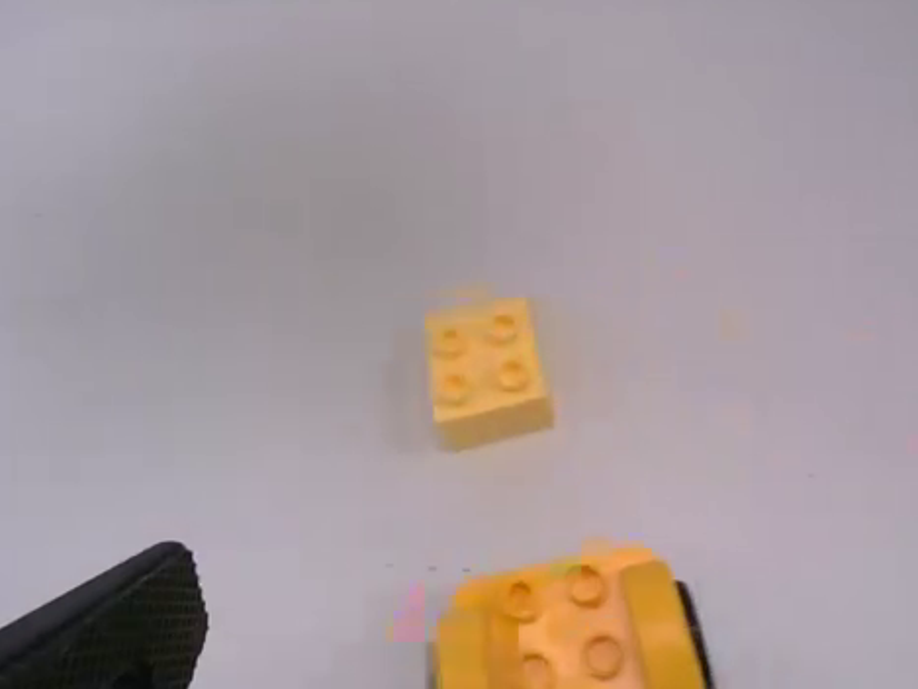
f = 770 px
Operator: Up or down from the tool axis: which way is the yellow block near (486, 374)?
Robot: Down
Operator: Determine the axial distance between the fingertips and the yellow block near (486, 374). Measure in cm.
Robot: 11.6 cm
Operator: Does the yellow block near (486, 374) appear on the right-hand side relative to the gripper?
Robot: No
